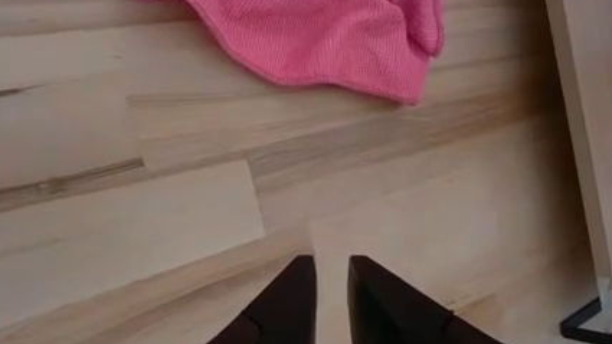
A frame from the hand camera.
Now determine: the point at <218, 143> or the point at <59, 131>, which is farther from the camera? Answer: The point at <218, 143>
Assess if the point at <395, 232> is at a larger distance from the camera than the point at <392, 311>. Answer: Yep
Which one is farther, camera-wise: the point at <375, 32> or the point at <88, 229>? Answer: The point at <375, 32>
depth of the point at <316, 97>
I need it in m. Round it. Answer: 0.26 meters
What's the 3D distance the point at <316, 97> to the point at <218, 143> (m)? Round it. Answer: 0.06 meters
